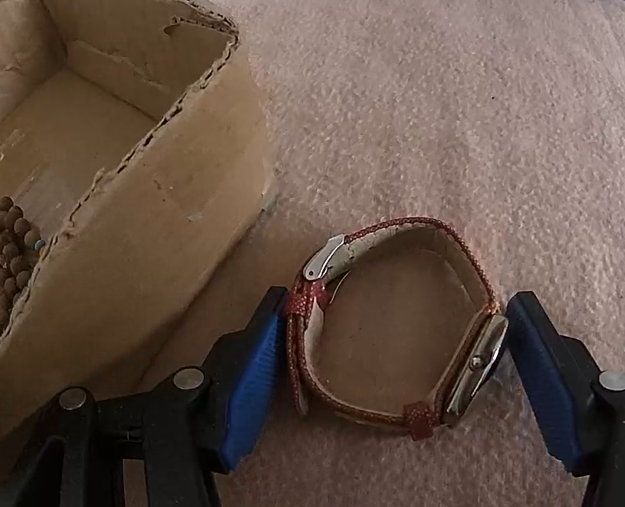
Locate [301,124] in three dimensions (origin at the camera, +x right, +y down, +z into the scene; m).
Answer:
(-0.005, -0.049, 0.156)

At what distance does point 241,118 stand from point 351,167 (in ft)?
0.185

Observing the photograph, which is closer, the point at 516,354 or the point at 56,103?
the point at 516,354

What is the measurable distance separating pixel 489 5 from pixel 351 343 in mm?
198

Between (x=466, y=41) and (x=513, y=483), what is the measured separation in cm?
18.7

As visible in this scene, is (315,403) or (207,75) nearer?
(207,75)

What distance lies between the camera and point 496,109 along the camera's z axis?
0.151 m

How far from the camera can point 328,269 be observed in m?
0.113

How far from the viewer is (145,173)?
76 mm

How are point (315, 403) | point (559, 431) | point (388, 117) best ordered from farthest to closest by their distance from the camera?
point (388, 117), point (315, 403), point (559, 431)

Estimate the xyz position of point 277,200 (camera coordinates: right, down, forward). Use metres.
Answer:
(-0.012, -0.017, 0.141)

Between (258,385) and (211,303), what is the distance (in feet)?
0.137

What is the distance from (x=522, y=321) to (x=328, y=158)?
0.087m

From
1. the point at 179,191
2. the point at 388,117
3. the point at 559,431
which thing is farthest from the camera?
the point at 388,117

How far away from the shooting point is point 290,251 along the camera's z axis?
13.2 cm

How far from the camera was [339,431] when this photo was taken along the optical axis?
106 mm

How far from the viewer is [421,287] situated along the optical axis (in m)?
0.121

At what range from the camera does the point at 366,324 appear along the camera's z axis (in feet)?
0.388

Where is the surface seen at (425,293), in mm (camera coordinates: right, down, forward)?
(33, 12, 120)

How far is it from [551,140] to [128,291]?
154 millimetres

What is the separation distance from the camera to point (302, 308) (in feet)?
0.347

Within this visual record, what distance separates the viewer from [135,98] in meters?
0.157

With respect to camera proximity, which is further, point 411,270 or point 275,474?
point 411,270
